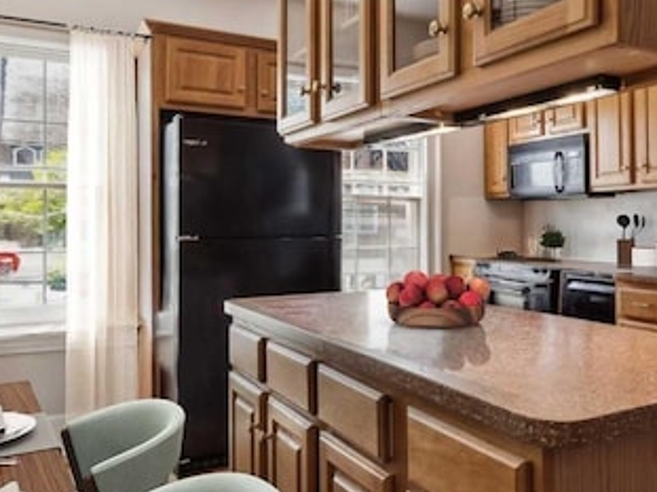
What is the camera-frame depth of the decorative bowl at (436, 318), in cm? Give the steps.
Edge pixels: (391, 316), (483, 316)
Actual span parallel to the image plane: about 26.8 cm
Span in pixels = 483 - 391 = 92 px
Focal length: about 650 px
Distance = focal length * actual span / span in pixels = 650 * 26.8 / 92 = 189.3 cm
